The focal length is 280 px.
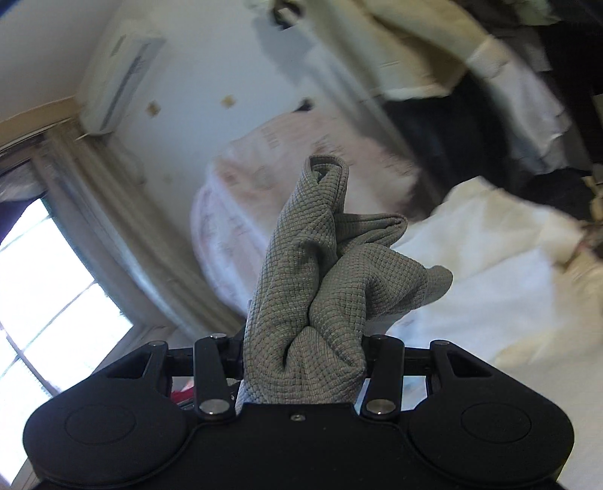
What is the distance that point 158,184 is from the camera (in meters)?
1.546

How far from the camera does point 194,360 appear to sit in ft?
0.243

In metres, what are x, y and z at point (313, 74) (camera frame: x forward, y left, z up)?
(1.015, -0.053, 0.712)

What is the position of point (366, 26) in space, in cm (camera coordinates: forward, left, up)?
(52.3, -16.0, 53.8)

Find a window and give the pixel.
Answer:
[45,287]

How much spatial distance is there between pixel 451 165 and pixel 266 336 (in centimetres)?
83.4

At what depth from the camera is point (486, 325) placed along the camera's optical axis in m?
0.282

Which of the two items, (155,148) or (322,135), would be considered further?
(155,148)

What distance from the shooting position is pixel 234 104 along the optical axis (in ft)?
3.906

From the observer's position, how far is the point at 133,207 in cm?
143.1

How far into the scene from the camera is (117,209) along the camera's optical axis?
1.348 meters

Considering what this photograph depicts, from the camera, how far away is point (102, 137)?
144.6cm

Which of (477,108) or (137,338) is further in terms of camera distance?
(137,338)

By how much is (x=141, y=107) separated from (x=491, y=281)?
1791 mm

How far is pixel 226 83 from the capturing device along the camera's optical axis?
1145mm

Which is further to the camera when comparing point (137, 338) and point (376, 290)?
point (137, 338)

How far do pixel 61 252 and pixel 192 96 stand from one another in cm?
121.1

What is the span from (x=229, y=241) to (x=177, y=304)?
67.0 centimetres
